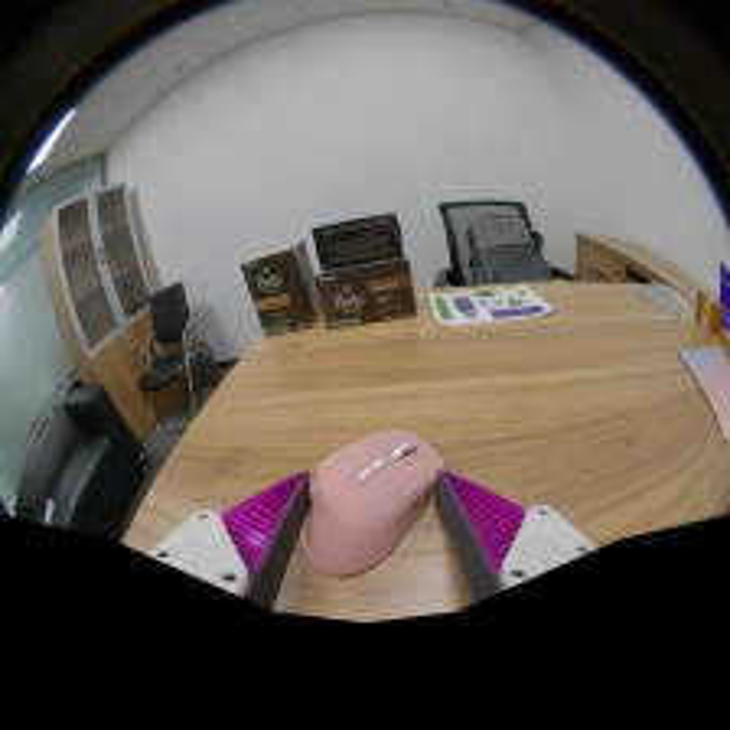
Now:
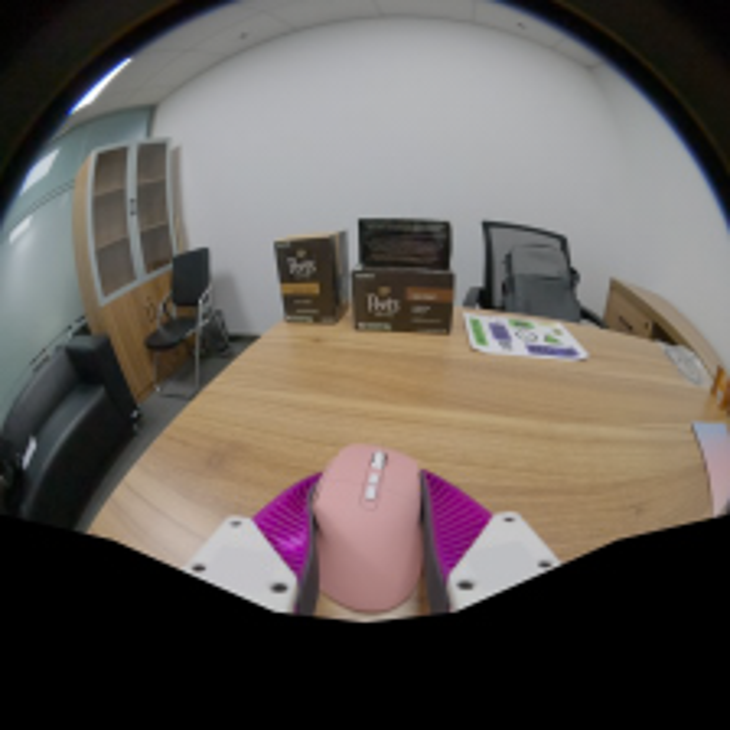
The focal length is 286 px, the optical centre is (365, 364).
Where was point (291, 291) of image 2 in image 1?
[265, 307]
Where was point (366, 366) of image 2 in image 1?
[342, 359]
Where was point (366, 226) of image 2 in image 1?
[320, 234]
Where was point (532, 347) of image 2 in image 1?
[497, 311]
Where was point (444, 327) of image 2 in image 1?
[410, 310]
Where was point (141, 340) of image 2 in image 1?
[134, 384]
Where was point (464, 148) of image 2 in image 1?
[409, 137]
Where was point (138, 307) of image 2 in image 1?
[125, 353]
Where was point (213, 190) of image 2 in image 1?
[176, 225]
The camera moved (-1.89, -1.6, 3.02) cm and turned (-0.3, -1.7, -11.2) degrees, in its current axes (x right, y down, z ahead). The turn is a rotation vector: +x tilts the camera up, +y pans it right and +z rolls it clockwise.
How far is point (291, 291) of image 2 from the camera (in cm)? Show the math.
Same point in image 1: (265, 307)
Lens distortion: small
With the camera's turn undone = (265, 307) rotated by (0.3, 1.7, 11.2) degrees = (287, 289)
Shift in x = 287 - 291 = -4 px, too small to triangulate
Depth ≈ 45.1 cm
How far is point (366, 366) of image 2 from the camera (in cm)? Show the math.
Same point in image 1: (342, 359)
Lens distortion: small
With the camera's turn undone = (342, 359) rotated by (0.3, 1.7, 11.2) degrees = (352, 354)
Shift in x = 352 - 366 = -14 px
Pixels from centre = 352 - 365 = -13 px
Depth = (focal length × move right - pixels from centre × move ahead) / shift = (286 × (-1.89) - (-13) × 3.02) / (-14) = (-540.54 - (-39.26)) / (-14) = -501.28 / (-14) = 35.8 cm
